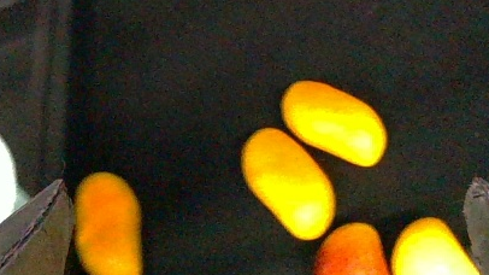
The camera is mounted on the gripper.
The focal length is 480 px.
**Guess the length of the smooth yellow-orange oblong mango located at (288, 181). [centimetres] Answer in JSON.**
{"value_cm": 11.4}

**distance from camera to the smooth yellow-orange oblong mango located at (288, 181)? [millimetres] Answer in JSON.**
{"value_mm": 448}

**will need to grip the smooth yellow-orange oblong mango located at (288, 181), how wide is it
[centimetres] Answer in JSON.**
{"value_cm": 6.4}

